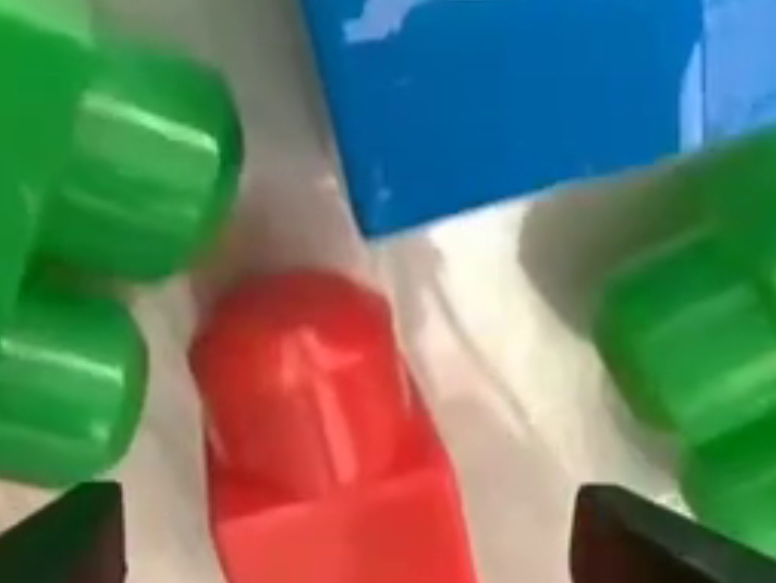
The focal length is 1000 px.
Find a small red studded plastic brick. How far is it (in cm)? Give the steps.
Pixel: (334, 502)
Edge pixels: (211, 517), (449, 462)
Apparent size = sqrt((449 - 211)^2 + (517 - 462)^2) = 244 px
Physical size: about 3.1 cm
Distance from the camera = focal length * physical size / apparent size = 1000 * 3.1 / 244 = 12.7 cm
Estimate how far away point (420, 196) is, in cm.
10.3
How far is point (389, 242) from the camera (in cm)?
14.2
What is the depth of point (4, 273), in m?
0.110
